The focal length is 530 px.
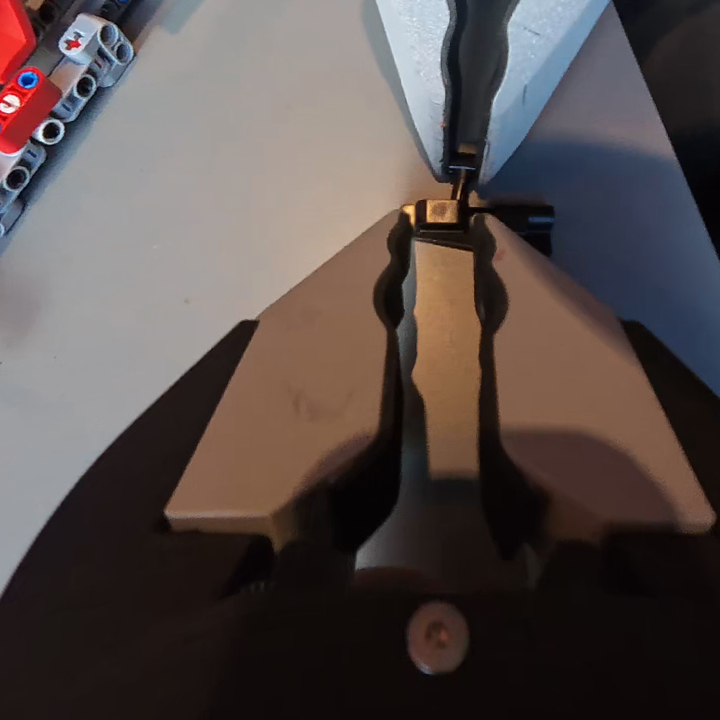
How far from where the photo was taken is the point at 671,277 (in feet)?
0.50

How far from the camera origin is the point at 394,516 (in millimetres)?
158

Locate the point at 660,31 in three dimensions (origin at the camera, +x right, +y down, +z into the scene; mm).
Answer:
(172, -188, 252)

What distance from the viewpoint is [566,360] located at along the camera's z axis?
8.4 centimetres

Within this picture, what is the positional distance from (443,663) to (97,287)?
0.15 m

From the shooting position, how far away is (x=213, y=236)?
6.75 inches

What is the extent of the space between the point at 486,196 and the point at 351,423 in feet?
0.35

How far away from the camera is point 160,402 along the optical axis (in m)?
0.09

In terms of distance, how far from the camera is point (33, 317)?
6.92 inches

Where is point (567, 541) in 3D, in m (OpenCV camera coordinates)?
(0.024, 0.020, 0.062)

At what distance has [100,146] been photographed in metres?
0.18

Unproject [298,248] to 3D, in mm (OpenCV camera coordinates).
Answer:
(-18, -36, 168)

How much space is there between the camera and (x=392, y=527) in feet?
0.52

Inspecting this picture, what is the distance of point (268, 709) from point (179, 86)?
181 millimetres

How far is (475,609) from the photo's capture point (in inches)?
2.19
